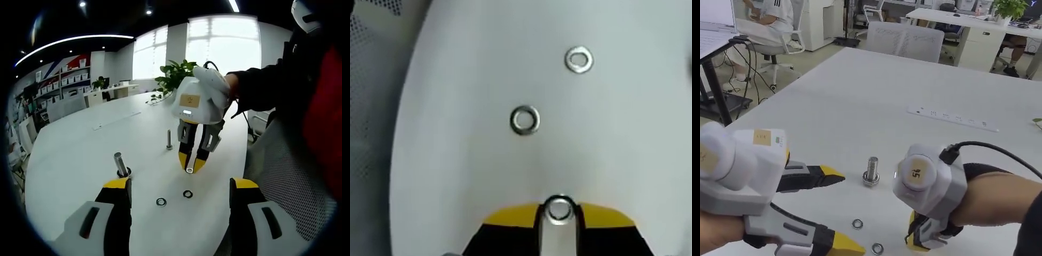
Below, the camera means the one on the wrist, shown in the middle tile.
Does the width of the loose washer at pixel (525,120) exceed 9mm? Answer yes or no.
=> Yes
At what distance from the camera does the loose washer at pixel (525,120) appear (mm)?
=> 144mm
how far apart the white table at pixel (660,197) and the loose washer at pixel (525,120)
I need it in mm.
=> 104mm
